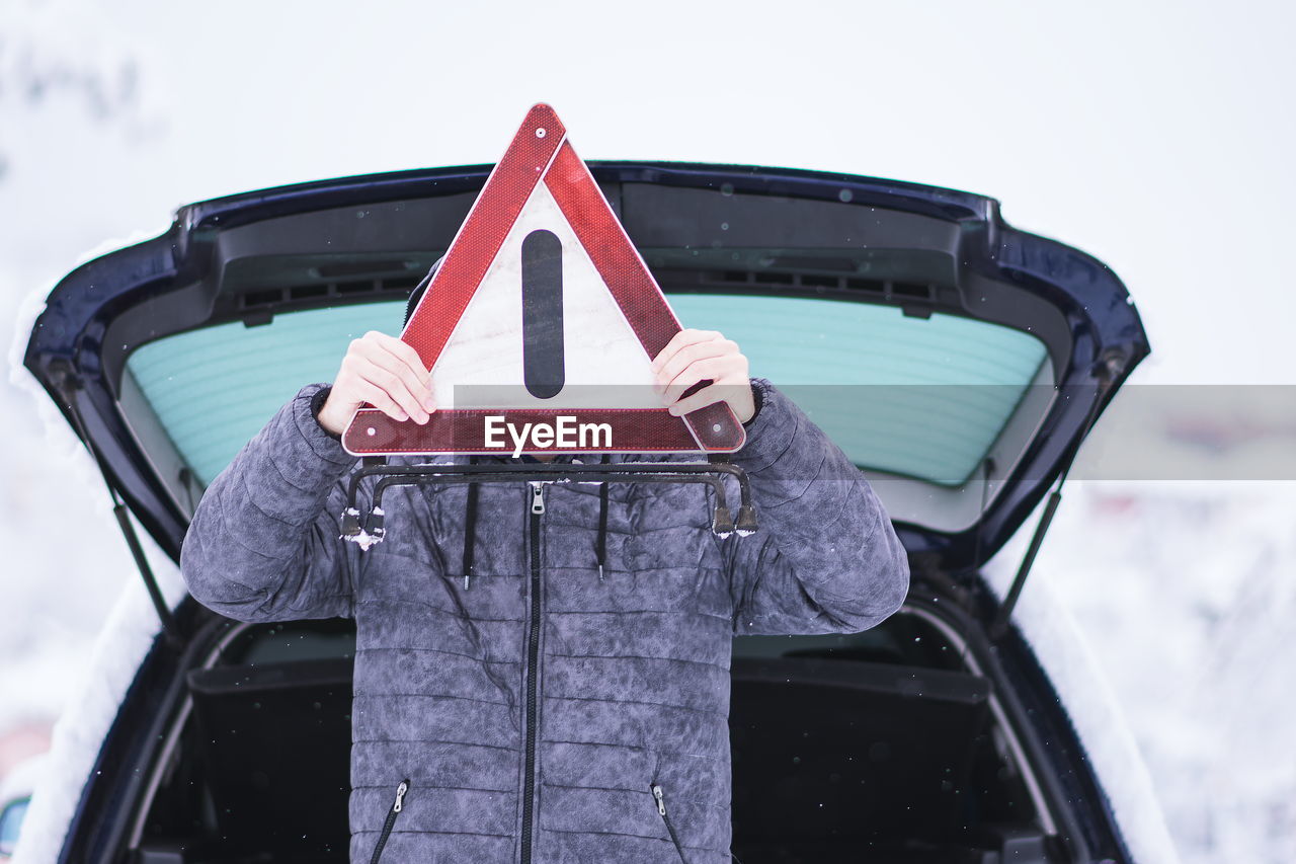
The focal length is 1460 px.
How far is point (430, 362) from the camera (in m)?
1.422
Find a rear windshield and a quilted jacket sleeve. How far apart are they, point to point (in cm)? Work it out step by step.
Rear windshield: at (787, 340), depth: about 197.7 cm
Quilted jacket sleeve: at (809, 535), depth: about 156.1 cm
Difference in the image plane: about 23.5 cm
Depth difference = 197.7 - 156.1 = 41.6 cm
Total distance = sqrt(difference in the image plane^2 + depth difference^2) = sqrt(23.5^2 + 41.6^2) = 47.8 cm
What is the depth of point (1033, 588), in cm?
207.7
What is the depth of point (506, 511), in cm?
173.9
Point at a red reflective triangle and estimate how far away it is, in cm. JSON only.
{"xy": [619, 280], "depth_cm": 142.2}
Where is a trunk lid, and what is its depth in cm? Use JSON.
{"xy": [725, 248], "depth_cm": 174.8}
